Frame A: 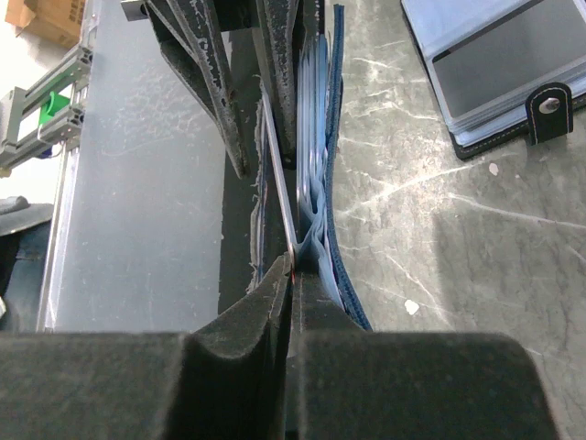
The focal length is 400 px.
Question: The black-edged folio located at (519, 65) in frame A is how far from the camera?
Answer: 23.9 cm

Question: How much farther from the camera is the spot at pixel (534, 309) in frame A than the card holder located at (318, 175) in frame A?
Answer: 9.9 cm

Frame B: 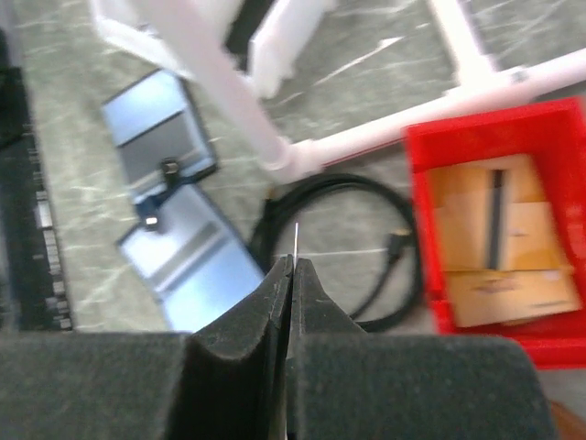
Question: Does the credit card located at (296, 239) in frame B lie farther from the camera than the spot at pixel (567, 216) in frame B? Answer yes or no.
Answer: yes

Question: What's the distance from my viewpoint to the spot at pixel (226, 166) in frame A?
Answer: 42.2 cm

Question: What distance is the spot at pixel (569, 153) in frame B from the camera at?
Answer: 26.9 cm

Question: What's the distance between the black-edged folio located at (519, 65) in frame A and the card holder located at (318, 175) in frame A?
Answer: 19.3 cm

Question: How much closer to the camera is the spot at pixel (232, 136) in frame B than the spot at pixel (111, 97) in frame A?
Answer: 21.6 cm

